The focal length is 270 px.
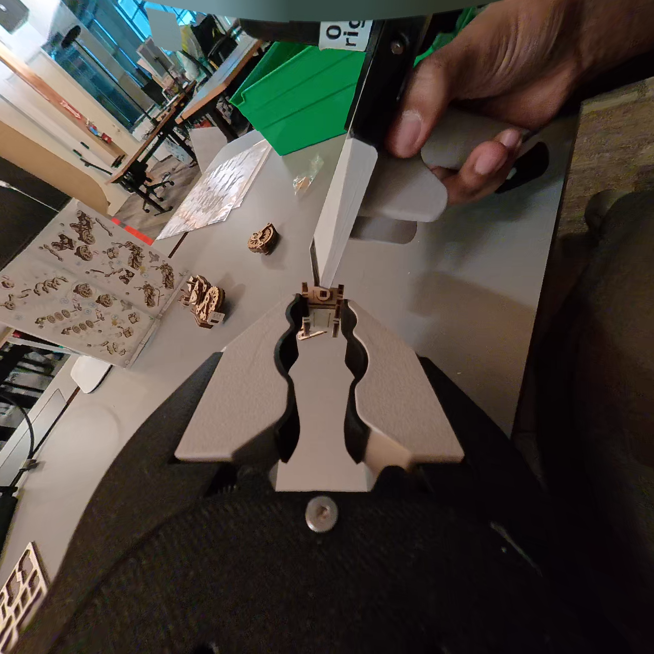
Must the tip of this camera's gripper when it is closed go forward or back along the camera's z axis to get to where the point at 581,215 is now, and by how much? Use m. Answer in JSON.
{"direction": "forward", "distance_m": 0.717}

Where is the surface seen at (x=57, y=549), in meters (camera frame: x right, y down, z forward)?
(-0.276, 0.228, 0.281)

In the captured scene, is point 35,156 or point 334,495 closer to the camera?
point 334,495

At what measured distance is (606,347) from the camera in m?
0.129

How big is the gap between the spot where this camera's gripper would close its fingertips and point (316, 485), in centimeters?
11.5

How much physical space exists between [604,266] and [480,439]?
15.9cm

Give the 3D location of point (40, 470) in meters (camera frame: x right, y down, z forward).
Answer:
(-0.407, 0.204, 0.390)

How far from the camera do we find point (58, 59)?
175.99 inches

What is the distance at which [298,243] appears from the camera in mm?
316

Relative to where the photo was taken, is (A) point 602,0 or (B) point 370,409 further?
(A) point 602,0

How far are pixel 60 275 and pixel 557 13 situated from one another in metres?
0.502

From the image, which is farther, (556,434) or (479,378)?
(479,378)

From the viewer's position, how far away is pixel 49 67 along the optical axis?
4374mm

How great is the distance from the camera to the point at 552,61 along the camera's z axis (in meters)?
0.135

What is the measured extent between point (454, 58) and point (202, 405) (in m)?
0.173

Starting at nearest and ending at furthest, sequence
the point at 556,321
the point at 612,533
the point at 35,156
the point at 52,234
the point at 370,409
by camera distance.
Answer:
the point at 370,409 → the point at 612,533 → the point at 556,321 → the point at 52,234 → the point at 35,156

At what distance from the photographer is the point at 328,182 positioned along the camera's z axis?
1.136 feet

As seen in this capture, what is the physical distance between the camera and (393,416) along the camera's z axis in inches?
2.88

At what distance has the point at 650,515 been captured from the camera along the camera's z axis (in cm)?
9.9

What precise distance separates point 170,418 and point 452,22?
259 millimetres

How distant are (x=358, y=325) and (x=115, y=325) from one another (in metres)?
0.405

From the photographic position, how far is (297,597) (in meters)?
0.041

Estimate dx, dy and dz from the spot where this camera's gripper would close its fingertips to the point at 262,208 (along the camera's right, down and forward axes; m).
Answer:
(-0.099, -0.165, 0.264)

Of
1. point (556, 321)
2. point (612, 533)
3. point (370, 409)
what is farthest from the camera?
point (556, 321)

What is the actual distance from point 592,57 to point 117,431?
50.2 cm

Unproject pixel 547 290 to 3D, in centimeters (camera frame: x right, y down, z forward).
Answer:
(13.2, -2.2, 16.4)

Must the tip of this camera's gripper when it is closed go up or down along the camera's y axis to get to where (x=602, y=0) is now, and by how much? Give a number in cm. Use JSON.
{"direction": "up", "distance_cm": 13.2}
